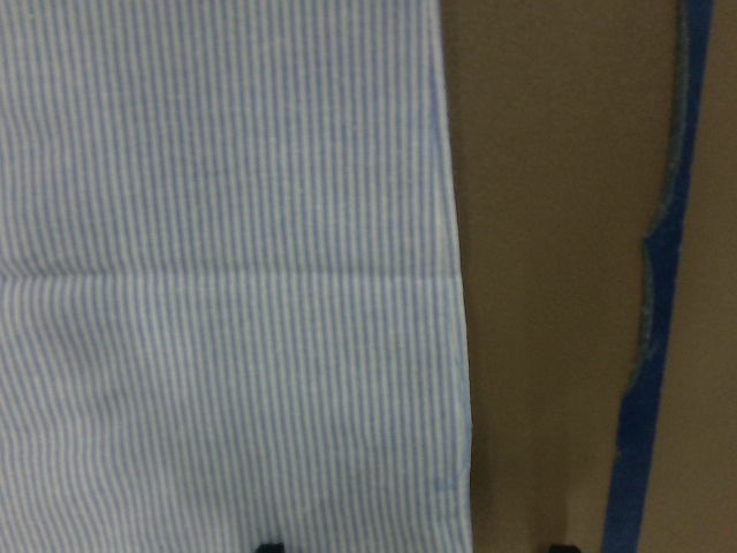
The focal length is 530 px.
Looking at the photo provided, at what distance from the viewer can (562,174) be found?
0.412 feet

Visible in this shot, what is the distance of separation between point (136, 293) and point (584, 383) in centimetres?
11.5

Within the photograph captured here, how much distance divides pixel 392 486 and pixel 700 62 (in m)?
0.126

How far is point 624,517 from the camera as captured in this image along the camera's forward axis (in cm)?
14.3

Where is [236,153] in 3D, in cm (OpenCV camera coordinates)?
(-3.1, -2.8, 12.5)

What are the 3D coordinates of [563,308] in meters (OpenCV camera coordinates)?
(0.048, 0.008, 0.132)

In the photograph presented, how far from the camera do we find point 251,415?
137mm

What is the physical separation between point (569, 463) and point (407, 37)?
0.374 feet

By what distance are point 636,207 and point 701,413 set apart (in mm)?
57

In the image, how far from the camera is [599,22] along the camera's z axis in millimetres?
119

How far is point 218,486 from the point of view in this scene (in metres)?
0.141

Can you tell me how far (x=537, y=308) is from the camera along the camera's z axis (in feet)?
0.434

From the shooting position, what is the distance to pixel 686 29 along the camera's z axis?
0.390ft

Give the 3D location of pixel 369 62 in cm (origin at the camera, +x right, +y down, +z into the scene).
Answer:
(0.0, -4.8, 12.0)

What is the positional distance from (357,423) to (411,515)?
0.098 feet

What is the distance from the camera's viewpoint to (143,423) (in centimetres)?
13.8

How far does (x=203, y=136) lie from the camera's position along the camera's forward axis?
0.407 ft

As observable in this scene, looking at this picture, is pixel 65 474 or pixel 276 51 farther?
pixel 65 474

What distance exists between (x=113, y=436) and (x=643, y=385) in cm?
13.7
